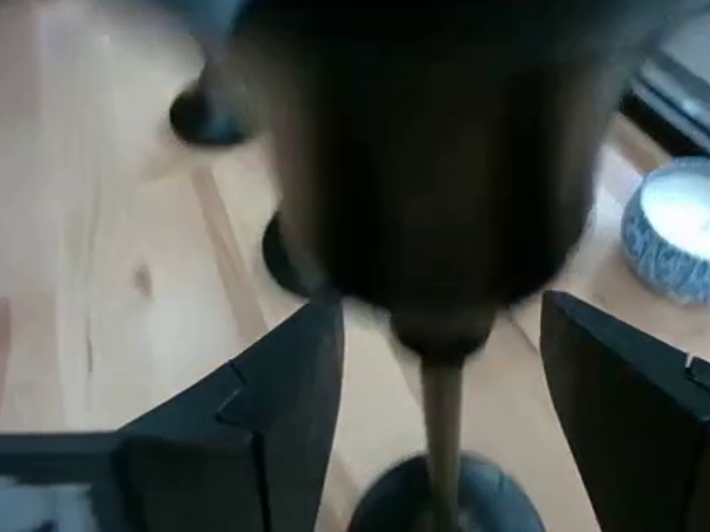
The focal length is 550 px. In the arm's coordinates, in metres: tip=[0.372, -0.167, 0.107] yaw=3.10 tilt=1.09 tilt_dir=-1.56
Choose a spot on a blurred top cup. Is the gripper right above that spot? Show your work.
Blurred top cup: pixel (430, 113)
Where the gripper would land: (462, 492)
Offset right in the image ≈ -0.002 m
Offset up in the image ≈ -0.010 m, after correcting for the viewing angle (in raw pixels, the point is above the landing spot)
Image right, in the arm's axes = (cos(yaw), sin(yaw)) = (cos(3.10), sin(3.10)) = (-0.999, 0.042)
Image up, in the arm's axes = (-sin(yaw), cos(yaw)) = (-0.042, -0.999)
Move = offset right · image right + offset up · image up = -0.002 · (-0.999, 0.042) + (-0.010) · (-0.042, -0.999) = (0.002, 0.010) m
New position = tip + move = (0.372, -0.167) + (0.002, 0.010) = (0.374, -0.157) m
Distance to move = √(0.002² + 0.010²) = 0.010 m
Lined up (within 0.02 m)? 0.010 < 0.02, so yes
